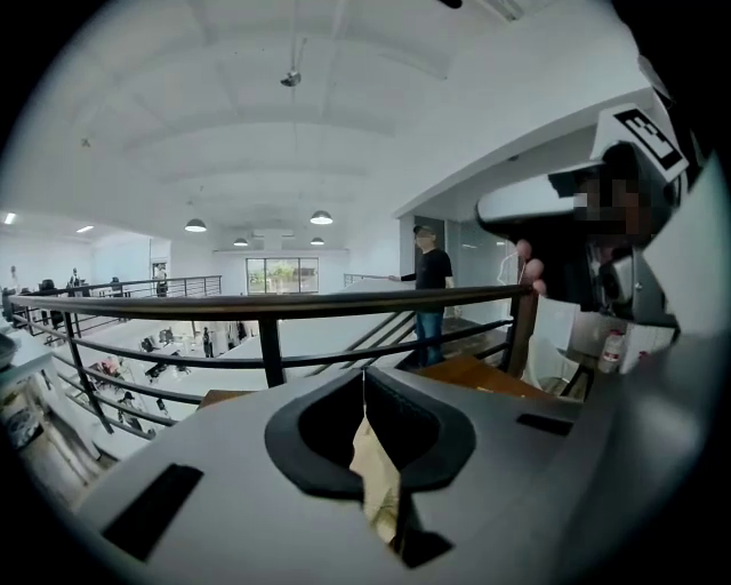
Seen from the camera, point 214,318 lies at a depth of 0.4 meters.
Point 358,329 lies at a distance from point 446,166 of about 2.2 meters.
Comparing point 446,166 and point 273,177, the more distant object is point 273,177.
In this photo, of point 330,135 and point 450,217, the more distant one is point 450,217.
